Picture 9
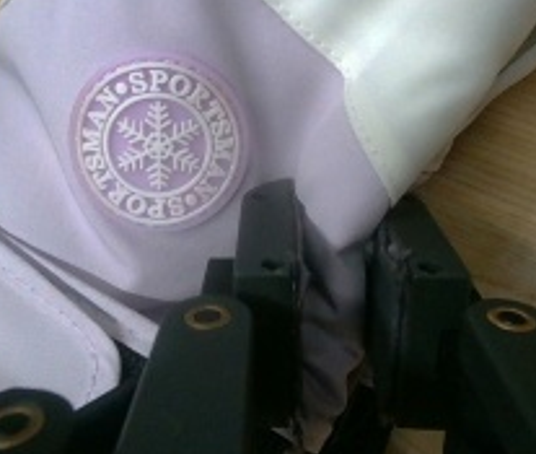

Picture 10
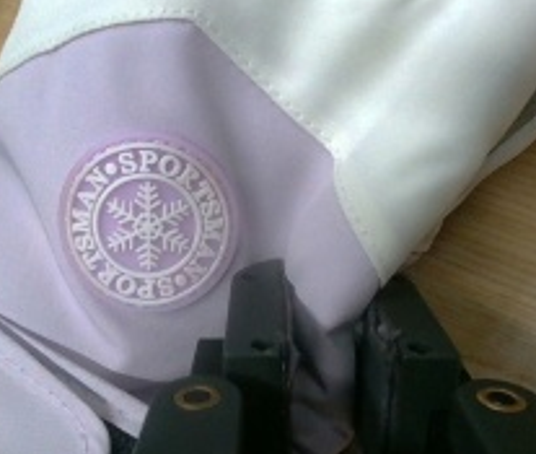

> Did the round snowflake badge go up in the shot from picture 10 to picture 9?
yes
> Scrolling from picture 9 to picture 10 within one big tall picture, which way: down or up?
up
